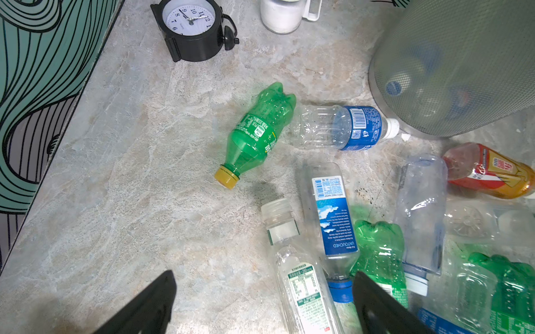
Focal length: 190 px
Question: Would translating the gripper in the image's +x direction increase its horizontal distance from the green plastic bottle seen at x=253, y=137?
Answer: Yes.

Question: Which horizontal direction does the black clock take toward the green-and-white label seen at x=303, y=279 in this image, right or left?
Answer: Right.

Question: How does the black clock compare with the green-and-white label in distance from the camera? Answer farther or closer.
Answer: Farther.

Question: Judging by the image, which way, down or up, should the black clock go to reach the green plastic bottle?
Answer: Down.

